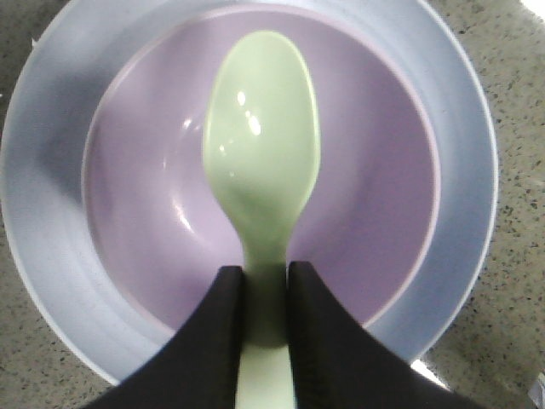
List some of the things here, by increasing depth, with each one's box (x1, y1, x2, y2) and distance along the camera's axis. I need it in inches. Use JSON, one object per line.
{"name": "purple bowl", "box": [83, 4, 439, 331], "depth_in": 7.4}
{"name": "light blue plate", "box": [1, 0, 497, 383], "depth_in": 7.4}

